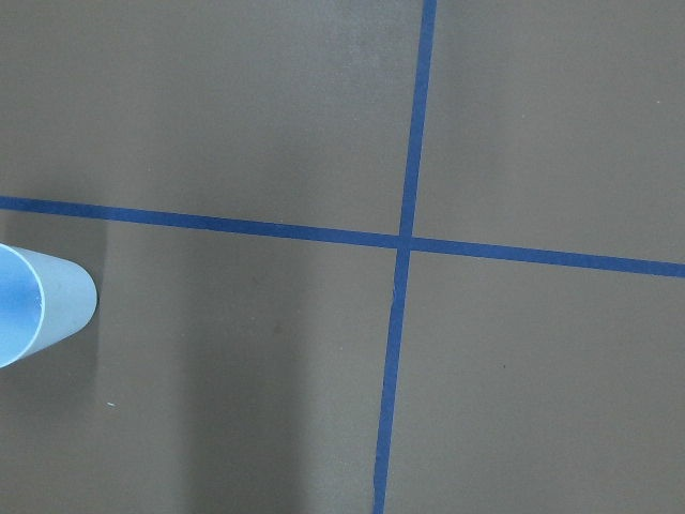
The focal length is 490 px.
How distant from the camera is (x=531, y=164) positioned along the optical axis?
1.210 feet

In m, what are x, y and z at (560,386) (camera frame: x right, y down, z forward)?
(0.162, 0.098, 0.368)

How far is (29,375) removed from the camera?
374mm

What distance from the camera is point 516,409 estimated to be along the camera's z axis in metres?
0.369

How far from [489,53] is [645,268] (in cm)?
19.9

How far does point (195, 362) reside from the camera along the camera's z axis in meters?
0.372

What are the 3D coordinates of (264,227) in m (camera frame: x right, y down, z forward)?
(-0.059, -0.021, 0.371)

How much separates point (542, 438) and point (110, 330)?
334 millimetres

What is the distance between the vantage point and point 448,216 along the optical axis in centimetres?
37.0

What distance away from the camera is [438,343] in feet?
1.213

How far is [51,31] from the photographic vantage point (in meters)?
0.374

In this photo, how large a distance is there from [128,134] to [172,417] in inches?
8.50

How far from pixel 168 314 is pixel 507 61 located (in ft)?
1.042

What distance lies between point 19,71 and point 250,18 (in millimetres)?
181

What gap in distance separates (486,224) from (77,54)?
335 mm

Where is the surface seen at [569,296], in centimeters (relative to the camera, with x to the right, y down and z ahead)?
(17.0, 3.1, 36.8)

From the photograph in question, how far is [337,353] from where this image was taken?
371mm

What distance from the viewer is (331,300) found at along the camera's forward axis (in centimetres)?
37.1
